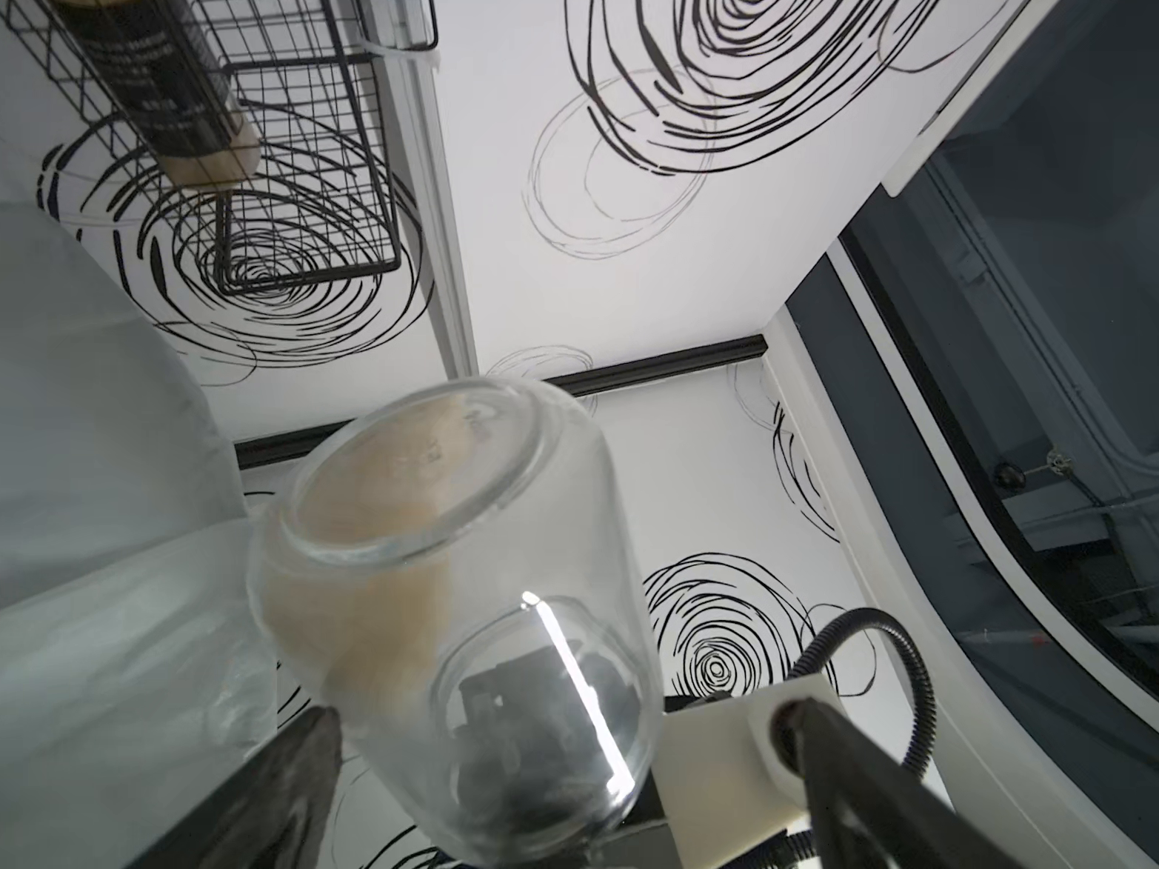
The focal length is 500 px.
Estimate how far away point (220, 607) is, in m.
0.233
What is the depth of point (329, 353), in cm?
61.1
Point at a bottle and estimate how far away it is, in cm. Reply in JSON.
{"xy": [131, 24], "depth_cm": 15.5}
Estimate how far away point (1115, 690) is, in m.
1.384
